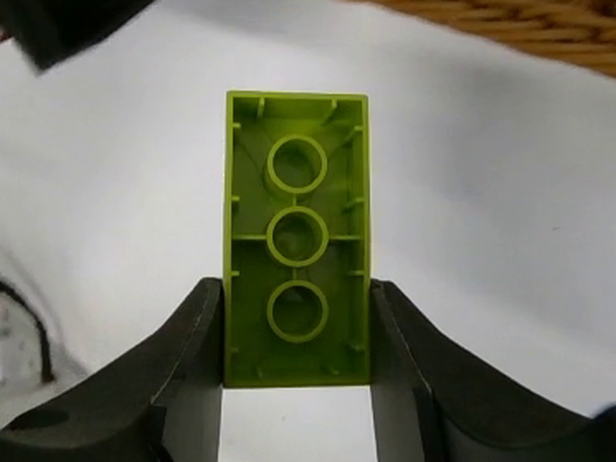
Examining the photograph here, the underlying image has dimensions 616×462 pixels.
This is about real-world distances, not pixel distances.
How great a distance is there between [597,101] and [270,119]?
169 mm

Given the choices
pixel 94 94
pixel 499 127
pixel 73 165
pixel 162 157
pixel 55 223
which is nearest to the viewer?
pixel 499 127

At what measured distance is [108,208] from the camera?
1.585ft

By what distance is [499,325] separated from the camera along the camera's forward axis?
30.6 centimetres

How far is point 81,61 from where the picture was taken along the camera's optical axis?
18.30 inches

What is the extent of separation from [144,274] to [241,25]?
0.202m

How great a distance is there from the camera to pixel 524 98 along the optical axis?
0.275 metres

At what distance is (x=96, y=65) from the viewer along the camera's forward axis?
0.455m

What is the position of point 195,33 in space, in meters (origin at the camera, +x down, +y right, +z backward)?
(-0.119, -0.068, -0.388)

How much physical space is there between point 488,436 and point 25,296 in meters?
0.600

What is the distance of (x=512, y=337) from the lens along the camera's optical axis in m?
0.303

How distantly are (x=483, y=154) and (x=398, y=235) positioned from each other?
0.063 meters

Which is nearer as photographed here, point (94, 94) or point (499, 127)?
point (499, 127)

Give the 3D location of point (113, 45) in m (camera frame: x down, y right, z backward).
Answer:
(-0.127, -0.133, -0.438)

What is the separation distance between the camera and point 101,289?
20.23 inches

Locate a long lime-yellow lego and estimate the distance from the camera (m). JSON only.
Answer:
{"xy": [296, 240], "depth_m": 0.143}

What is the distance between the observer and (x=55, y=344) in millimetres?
581

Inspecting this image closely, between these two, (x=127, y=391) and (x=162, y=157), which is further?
(x=162, y=157)
